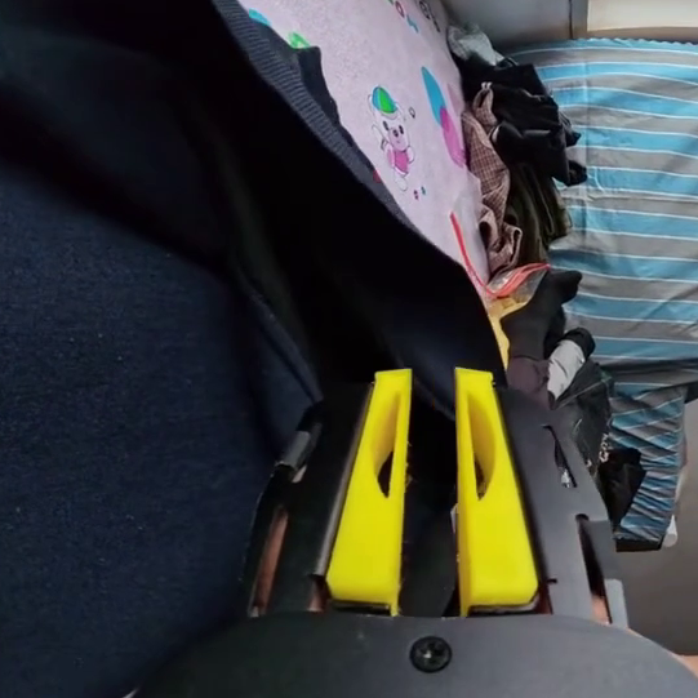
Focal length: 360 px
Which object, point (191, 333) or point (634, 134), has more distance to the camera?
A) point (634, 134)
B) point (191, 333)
A
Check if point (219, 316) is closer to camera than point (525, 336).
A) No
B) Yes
B
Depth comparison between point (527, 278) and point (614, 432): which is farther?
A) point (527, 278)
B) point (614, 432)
B
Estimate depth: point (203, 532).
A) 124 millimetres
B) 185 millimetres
B
